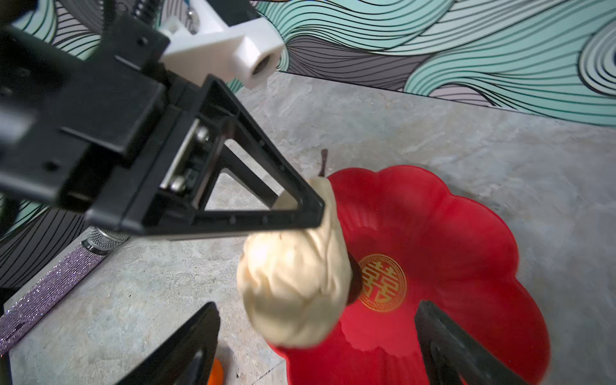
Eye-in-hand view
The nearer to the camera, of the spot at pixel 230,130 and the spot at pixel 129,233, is the spot at pixel 129,233.
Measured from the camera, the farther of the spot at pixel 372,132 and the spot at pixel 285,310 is the spot at pixel 372,132.
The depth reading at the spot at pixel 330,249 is 10 cm.
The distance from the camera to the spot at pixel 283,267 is 10 cm.
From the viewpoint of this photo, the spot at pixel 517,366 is 16 cm away.
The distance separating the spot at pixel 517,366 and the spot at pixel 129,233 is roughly 25 cm.
